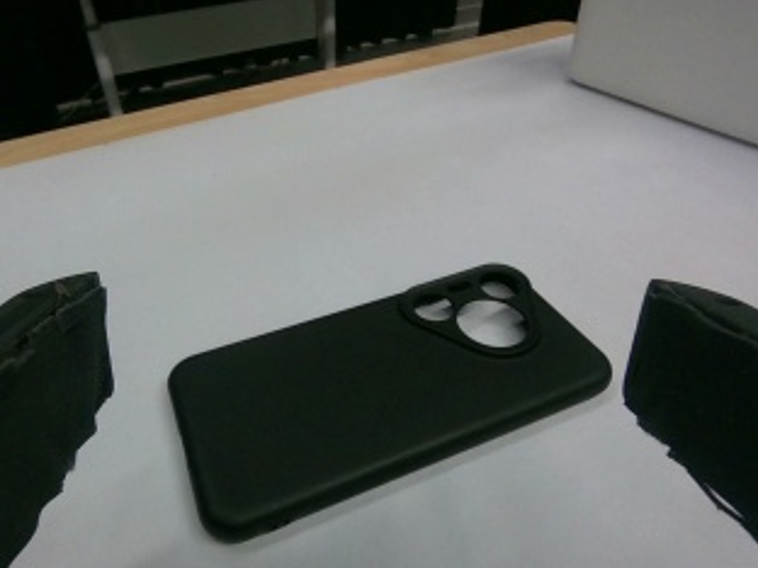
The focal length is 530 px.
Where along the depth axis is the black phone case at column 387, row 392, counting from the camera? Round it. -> 20 centimetres
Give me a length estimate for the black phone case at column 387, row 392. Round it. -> 16 centimetres
